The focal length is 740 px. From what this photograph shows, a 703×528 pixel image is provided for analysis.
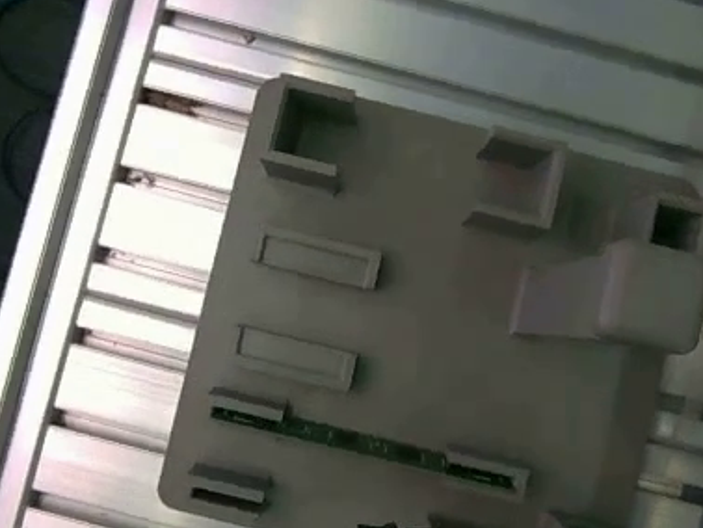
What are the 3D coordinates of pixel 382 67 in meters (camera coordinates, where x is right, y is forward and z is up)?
(0.015, 0.360, 0.095)

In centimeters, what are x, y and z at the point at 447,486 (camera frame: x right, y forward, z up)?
(4.5, 33.9, -10.3)

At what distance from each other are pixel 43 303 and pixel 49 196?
0.052m

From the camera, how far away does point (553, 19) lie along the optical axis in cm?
36.1

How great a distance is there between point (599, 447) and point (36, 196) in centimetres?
29.3

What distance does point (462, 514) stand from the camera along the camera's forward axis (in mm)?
340

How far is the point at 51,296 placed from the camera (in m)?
0.349

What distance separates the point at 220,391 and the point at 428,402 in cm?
9.6

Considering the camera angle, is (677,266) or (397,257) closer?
(677,266)

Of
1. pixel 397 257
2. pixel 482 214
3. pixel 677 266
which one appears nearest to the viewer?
pixel 677 266

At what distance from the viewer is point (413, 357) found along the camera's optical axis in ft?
1.123

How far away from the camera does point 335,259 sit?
0.336 meters

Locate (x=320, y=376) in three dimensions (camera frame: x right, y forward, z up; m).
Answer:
(-0.014, 0.332, -0.051)

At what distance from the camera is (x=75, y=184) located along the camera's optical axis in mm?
359

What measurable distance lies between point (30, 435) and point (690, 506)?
31.7cm

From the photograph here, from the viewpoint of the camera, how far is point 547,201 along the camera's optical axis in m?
0.310

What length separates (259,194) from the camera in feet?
1.135

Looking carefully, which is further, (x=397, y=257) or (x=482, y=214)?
(x=397, y=257)

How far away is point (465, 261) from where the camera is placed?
345mm

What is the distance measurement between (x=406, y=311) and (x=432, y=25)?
141 millimetres

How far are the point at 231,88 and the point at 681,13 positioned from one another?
22.5 cm

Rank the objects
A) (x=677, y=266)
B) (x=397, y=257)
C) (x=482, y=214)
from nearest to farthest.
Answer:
(x=677, y=266), (x=482, y=214), (x=397, y=257)
